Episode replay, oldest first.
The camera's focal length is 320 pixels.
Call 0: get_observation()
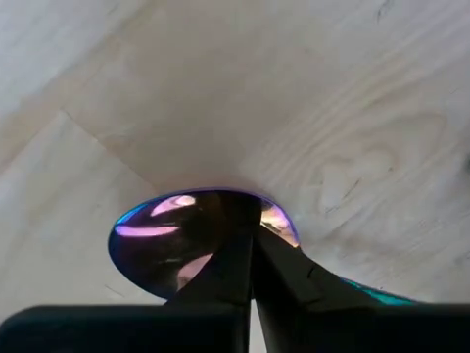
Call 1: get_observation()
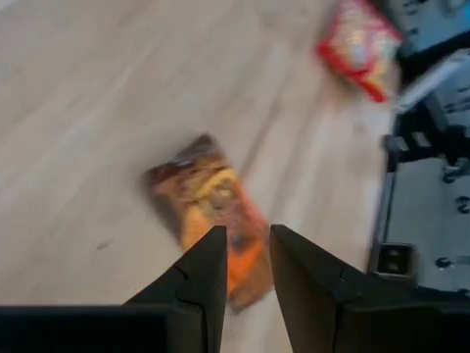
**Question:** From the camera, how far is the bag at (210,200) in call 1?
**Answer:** Approx. 22.5 cm

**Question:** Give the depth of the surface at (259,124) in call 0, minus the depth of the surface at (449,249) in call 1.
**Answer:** -333.0 cm

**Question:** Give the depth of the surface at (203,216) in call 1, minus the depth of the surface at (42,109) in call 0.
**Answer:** 14.5 cm

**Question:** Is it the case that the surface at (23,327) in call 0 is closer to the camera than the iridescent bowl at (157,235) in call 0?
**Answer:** Yes

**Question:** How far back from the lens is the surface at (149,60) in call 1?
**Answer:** Approx. 22.8 cm

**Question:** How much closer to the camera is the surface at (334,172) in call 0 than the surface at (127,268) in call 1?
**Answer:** 8.5 cm

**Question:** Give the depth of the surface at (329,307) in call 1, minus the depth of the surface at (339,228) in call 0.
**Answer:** -5.3 cm

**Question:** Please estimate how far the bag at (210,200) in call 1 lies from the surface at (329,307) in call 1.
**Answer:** Approx. 16.6 cm

